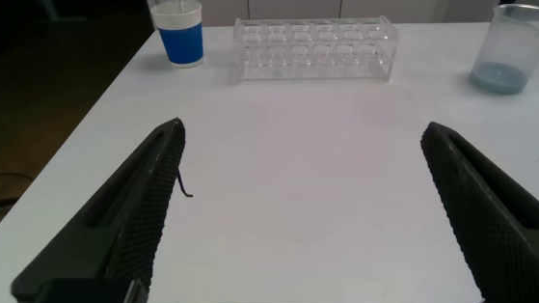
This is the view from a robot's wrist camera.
Wider than 40 mm? I mean the blue-banded paper cup at (179, 25). Reply YES or NO.
YES

From the image, estimate how long the blue-banded paper cup at (179, 25) really is. (in mm) Number only.
102

Tell me the distance between the camera and the blue-banded paper cup at (179, 25). (in mm) Number only.
476

